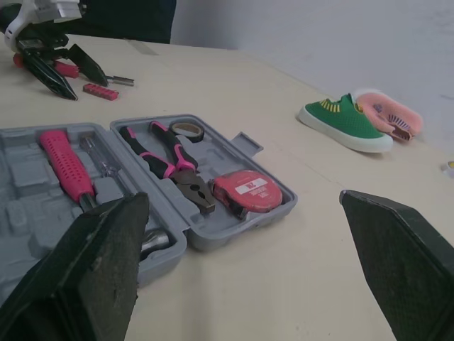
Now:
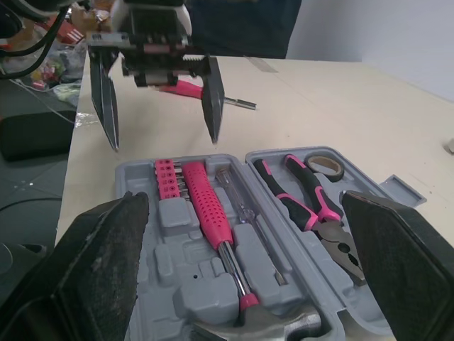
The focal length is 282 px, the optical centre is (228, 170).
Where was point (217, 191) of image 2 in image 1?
[80, 155]
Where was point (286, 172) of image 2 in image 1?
[153, 137]
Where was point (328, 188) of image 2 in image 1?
[187, 146]
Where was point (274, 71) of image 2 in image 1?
[154, 53]
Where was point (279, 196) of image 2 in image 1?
[142, 154]
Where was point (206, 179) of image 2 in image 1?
[67, 145]
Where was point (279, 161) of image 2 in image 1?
[146, 129]
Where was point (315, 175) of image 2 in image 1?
[176, 136]
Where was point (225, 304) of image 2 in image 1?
hidden
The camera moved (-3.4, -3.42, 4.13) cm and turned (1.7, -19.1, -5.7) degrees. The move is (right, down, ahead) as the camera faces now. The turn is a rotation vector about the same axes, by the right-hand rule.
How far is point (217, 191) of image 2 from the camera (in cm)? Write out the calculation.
In image 1: (80, 155)
Lens distortion: small
With the camera's turn undone = (80, 155) rotated by (-1.7, 19.1, 5.7) degrees = (187, 156)
Shift in y = 156 - 191 = -35 px
Pixels from centre = 156 - 170 = -14 px
Depth = (focal length * move down - pixels from centre * move ahead) / shift = (282 * (-3.42) - (-14) * 4.13) / (-35) = (-964.44 - (-57.82)) / (-35) = -906.62 / (-35) = 25.9 cm
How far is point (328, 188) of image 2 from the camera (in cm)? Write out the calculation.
In image 1: (187, 146)
Lens distortion: small
With the camera's turn undone = (187, 146) rotated by (-1.7, 19.1, 5.7) degrees = (284, 155)
Shift in x = 284 - 328 = -44 px
Pixels from centre = 284 - 228 = 56 px
Depth = (focal length * move right - pixels from centre * move ahead) / shift = (282 * (-3.4) - 56 * 4.13) / (-44) = (-958.8 - 231.28) / (-44) = -1190.08 / (-44) = 27.0 cm
